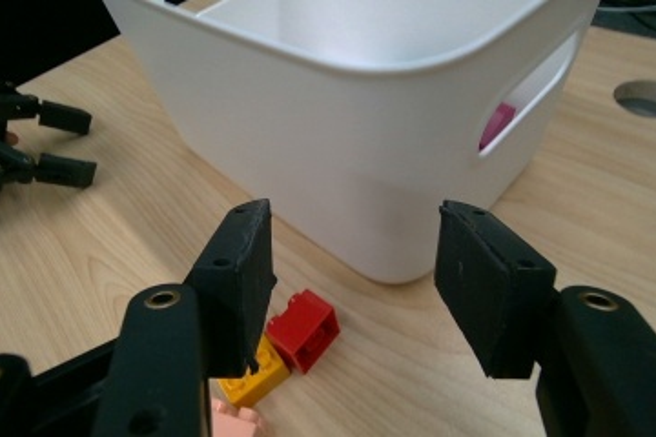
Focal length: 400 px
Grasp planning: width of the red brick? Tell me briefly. 0.033 m, roughly.
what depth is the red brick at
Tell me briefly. Roughly 0.193 m from the viewpoint.
